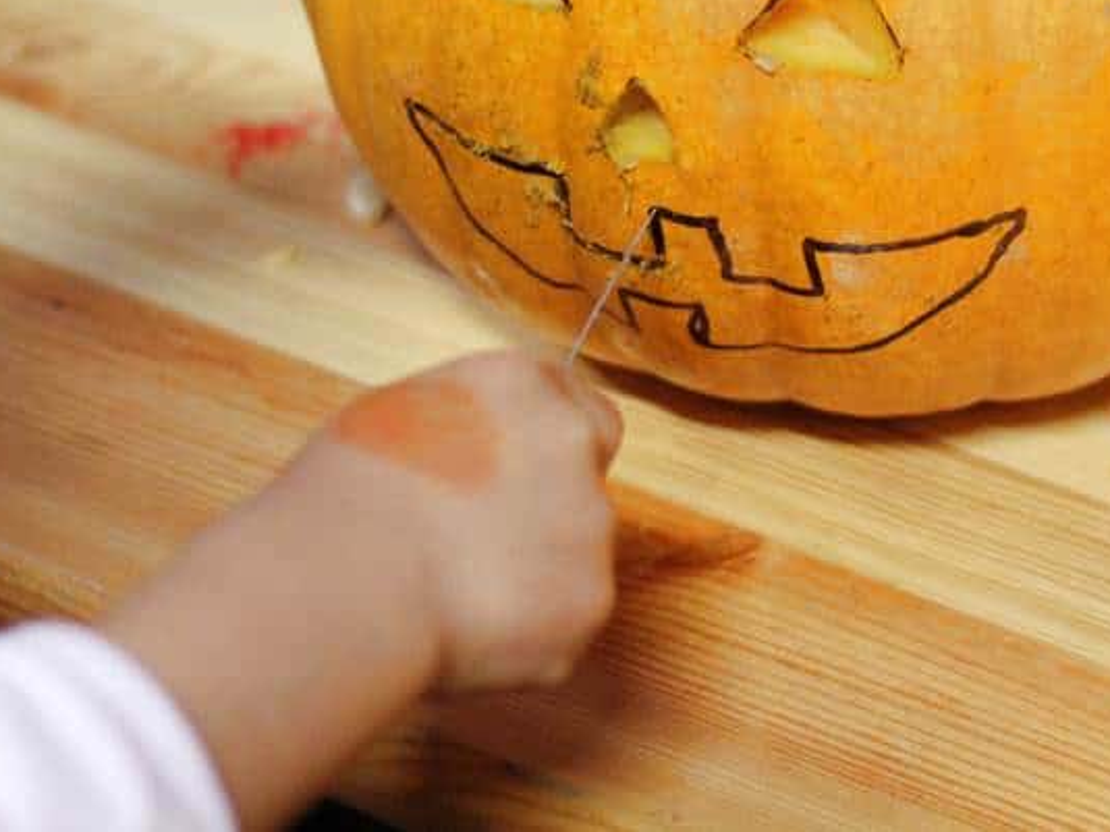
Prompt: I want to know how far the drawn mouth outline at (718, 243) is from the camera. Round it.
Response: 34in

